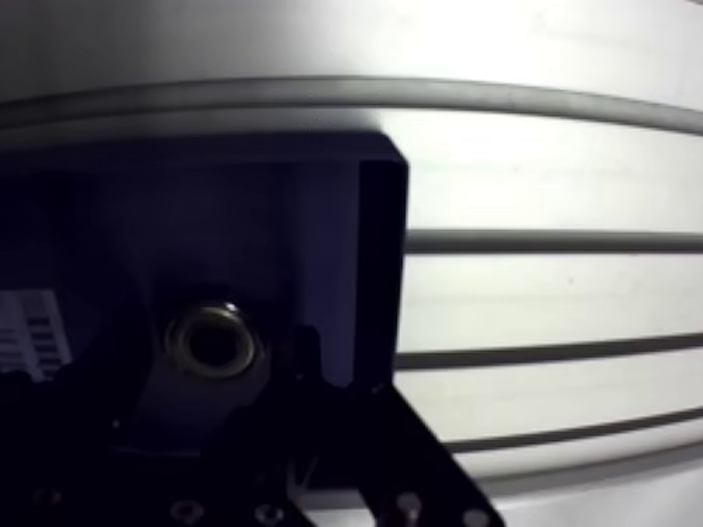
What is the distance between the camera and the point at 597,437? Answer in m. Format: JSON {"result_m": 0.24}
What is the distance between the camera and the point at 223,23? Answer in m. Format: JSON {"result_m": 0.14}
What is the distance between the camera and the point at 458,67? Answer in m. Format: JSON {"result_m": 0.16}
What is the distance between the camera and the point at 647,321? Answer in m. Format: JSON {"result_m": 0.21}
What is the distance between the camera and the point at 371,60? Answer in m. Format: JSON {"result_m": 0.15}
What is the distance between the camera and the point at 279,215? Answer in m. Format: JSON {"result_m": 0.17}
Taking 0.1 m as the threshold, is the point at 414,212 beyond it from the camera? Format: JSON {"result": true}
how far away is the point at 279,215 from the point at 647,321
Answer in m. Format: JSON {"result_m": 0.16}
